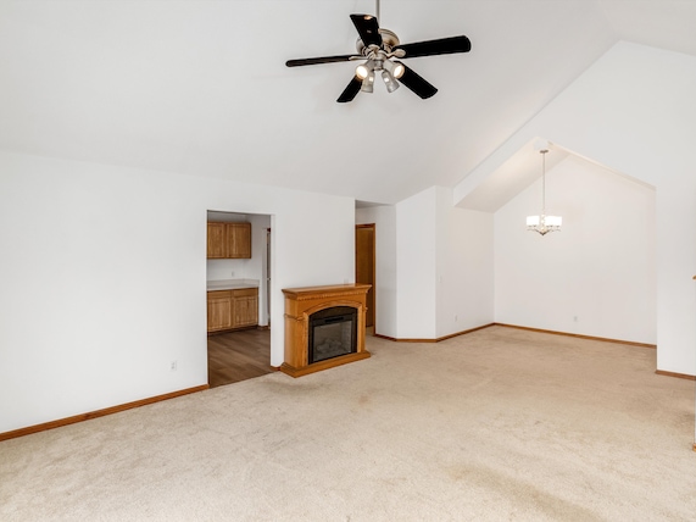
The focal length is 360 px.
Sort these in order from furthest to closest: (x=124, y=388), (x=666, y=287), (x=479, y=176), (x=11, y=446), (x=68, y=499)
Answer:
1. (x=479, y=176)
2. (x=666, y=287)
3. (x=124, y=388)
4. (x=11, y=446)
5. (x=68, y=499)

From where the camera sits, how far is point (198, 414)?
3.44 metres

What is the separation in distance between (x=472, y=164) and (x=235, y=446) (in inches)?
201

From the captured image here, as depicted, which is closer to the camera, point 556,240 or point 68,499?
point 68,499

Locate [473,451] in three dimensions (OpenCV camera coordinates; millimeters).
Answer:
(970, 1470, 2708)

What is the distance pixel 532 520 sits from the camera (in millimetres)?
1993

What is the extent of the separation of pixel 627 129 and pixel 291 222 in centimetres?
464

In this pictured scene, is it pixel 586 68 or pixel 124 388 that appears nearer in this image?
pixel 124 388

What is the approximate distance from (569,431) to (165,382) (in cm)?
396

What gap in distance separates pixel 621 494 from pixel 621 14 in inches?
170

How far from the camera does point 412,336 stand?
20.0 ft

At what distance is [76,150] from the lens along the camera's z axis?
323 cm

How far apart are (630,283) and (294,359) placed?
18.3 ft

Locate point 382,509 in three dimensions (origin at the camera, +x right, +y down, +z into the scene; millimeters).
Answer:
(205, 1476, 2108)

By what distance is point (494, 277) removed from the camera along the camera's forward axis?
756cm

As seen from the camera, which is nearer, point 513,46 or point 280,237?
point 513,46

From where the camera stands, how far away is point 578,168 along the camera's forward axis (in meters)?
6.21

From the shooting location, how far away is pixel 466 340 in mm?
6174

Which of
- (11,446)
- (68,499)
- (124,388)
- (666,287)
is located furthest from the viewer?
(666,287)

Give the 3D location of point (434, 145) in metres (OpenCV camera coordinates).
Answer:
(1.17, -1.55, 4.74)

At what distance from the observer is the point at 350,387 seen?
13.4ft

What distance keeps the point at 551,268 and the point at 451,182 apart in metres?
2.66

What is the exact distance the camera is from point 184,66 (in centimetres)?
270
